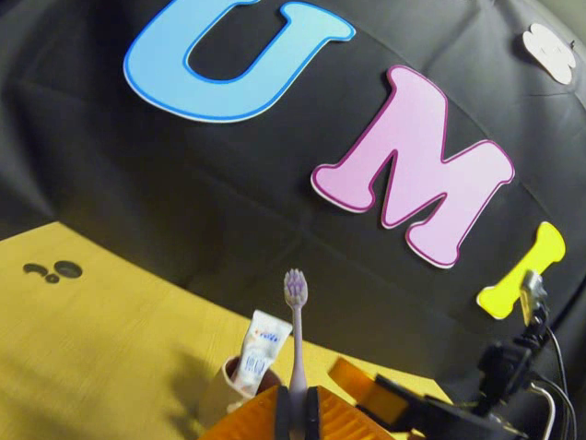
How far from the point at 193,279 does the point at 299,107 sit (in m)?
0.409

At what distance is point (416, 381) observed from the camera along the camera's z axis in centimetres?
64.4

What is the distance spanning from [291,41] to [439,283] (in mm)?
590

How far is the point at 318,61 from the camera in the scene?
1.323 ft

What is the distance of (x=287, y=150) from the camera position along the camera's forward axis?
44.9 centimetres

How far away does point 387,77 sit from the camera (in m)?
0.419

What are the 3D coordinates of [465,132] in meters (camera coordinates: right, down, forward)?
(0.310, -0.194, 0.455)

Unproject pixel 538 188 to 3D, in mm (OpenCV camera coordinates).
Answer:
(554, -108, 501)

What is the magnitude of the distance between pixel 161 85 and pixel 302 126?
0.770ft

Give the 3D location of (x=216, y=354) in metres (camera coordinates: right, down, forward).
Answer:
(-0.128, 0.246, 0.426)

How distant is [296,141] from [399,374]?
69.0cm

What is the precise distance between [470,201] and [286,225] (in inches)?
14.03

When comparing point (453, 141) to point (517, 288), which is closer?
point (453, 141)

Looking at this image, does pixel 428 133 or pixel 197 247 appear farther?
pixel 197 247

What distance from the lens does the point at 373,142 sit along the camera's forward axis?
451 millimetres

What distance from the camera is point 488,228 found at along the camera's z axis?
519 mm

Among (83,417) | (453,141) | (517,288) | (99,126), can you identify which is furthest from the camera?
(517,288)

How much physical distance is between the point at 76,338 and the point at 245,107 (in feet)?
1.436

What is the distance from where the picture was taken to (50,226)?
48.1 cm

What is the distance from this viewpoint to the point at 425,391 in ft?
1.989

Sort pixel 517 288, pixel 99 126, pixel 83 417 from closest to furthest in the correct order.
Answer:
pixel 83 417
pixel 99 126
pixel 517 288

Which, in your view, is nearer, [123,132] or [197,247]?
[123,132]

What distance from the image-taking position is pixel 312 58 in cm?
40.1
